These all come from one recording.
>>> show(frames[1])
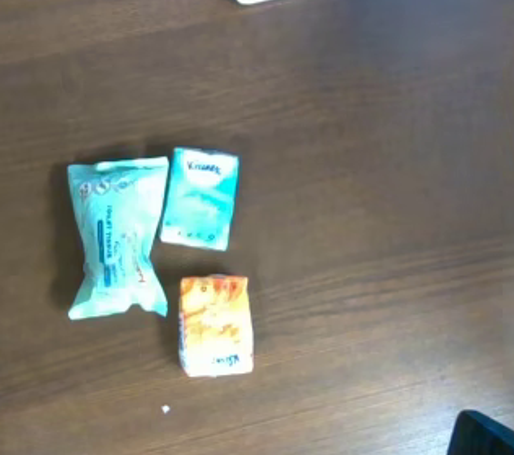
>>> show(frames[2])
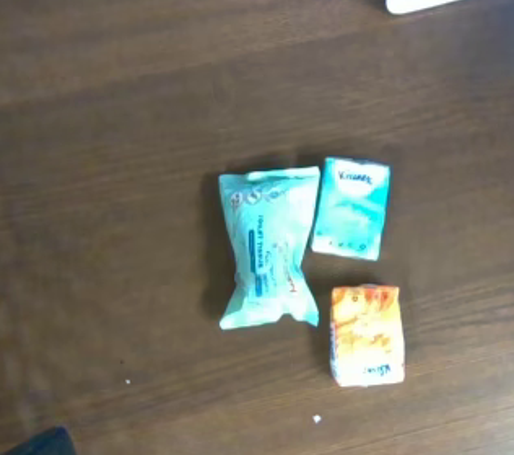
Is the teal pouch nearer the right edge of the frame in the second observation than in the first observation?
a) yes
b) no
a
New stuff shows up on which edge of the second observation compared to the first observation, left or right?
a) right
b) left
b
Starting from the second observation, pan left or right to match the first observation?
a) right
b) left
a
